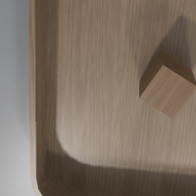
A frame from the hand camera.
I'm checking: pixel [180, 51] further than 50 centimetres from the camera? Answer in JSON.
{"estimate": false}
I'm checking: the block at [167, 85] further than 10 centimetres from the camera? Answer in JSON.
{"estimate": true}
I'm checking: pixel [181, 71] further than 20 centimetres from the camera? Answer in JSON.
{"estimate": true}
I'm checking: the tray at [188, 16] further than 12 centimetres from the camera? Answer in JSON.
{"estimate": true}
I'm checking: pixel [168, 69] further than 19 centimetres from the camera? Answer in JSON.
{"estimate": true}
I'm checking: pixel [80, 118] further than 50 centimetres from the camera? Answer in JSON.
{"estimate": false}
